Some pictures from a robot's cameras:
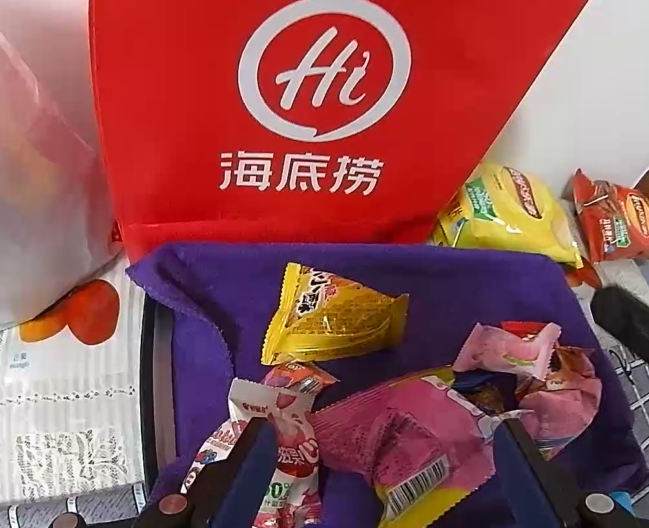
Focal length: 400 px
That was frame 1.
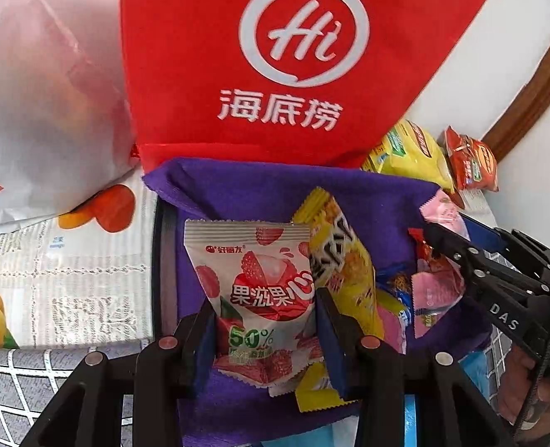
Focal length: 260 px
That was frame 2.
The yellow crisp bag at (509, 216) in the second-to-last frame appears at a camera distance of 0.331 metres.
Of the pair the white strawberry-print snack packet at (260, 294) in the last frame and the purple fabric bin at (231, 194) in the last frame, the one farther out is the purple fabric bin.
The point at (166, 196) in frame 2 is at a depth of 0.176 metres.
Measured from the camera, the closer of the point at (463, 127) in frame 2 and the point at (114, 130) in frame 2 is the point at (114, 130) in frame 2.
